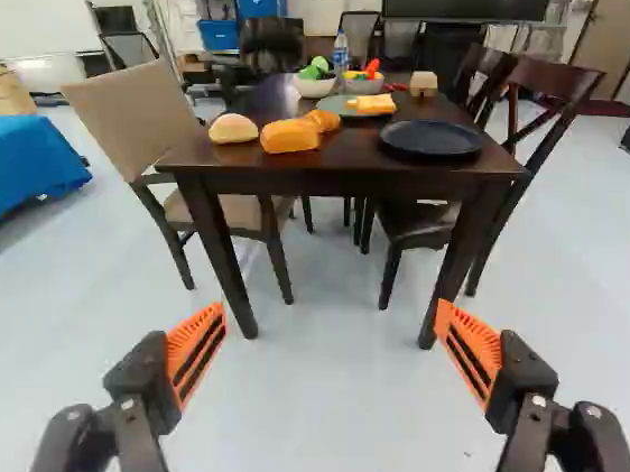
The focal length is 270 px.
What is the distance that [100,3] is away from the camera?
3796 millimetres

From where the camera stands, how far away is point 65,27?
3.787m

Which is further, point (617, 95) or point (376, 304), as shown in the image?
point (617, 95)

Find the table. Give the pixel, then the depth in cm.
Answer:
(354,177), 56.0 cm

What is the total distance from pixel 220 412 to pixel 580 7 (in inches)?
215.91

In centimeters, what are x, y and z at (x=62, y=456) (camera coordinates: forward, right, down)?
(8.7, -8.6, 7.5)

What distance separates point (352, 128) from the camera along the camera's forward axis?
749 millimetres

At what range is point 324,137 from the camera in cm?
69.4

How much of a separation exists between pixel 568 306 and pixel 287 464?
1.274 meters

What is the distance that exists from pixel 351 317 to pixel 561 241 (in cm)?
130.1

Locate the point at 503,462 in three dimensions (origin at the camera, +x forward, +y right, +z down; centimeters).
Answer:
(7.7, 6.2, 7.4)

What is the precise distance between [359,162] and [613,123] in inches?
180.96

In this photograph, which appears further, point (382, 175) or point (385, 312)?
point (385, 312)

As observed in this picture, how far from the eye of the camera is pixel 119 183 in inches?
82.12

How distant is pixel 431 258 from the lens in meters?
1.308

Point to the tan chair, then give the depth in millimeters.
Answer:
(130, 110), 884 millimeters

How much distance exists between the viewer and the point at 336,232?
1.515 metres

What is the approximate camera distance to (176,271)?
129.3cm
